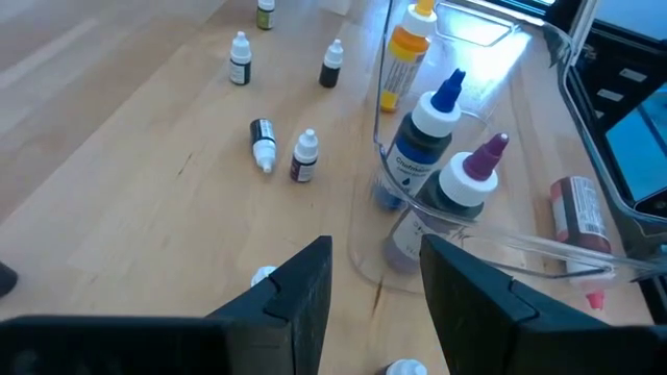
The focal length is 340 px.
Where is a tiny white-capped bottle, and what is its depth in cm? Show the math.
Location: (242, 55)
Opposite edges: (239, 84), (242, 31)
Size in the image = √((242 − 239)² + (84 − 31)²) = 53 px
Actual size ≈ 4.8 cm
Distance from the camera = focal length × actual size / size in the image = 340 × 4.8 / 53 = 30.8 cm
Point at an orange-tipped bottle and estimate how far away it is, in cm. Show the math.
Location: (409, 42)
Opposite edges: (387, 46), (421, 61)
Size in the image = √((421 − 387)² + (61 − 46)²) = 37 px
Actual size ≈ 3.3 cm
Distance from the camera = focal length × actual size / size in the image = 340 × 3.3 / 37 = 30.3 cm
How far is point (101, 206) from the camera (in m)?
0.222
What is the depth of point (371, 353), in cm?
20.7
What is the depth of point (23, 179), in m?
0.221
